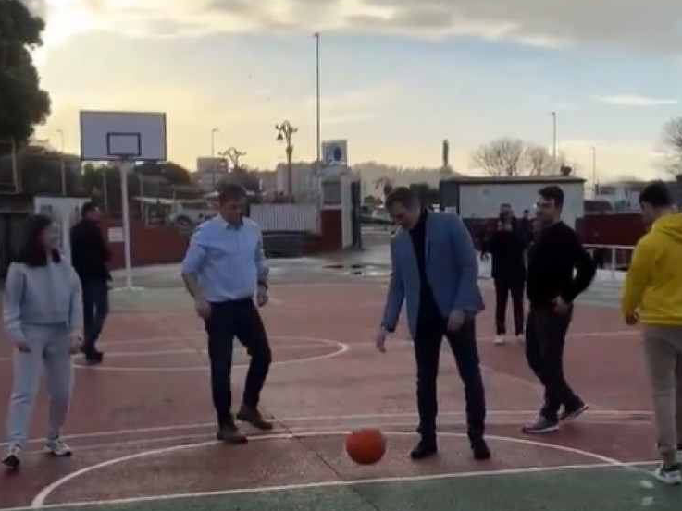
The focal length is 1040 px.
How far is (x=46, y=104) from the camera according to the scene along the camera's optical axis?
7611 millimetres

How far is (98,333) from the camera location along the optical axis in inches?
500

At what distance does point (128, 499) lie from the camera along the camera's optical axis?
625cm

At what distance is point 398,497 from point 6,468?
2701 mm

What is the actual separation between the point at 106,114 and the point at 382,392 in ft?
64.8

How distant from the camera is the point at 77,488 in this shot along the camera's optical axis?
656cm

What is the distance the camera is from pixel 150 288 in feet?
91.1

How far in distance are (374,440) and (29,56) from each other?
366 centimetres

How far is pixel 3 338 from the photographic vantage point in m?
11.2

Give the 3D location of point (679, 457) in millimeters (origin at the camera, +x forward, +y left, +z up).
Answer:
(6746, -2217, -1327)

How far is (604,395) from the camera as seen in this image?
974 cm

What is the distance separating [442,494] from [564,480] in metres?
0.84

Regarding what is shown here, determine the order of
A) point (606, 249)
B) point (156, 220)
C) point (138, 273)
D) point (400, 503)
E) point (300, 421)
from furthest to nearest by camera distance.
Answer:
point (156, 220) → point (138, 273) → point (606, 249) → point (300, 421) → point (400, 503)

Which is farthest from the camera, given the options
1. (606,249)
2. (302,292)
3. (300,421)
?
(606,249)

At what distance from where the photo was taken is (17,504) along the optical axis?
6.16m

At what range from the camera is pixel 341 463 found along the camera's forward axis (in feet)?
23.1

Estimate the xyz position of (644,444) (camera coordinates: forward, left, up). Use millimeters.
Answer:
(7453, -2193, -1371)

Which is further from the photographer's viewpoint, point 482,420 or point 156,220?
point 156,220

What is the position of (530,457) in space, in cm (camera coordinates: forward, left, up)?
(712, -131, -139)

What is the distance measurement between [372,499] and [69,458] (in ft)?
8.14

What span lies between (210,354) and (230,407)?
2.14 ft

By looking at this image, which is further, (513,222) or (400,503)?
(513,222)

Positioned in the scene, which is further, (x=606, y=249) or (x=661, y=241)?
(x=606, y=249)
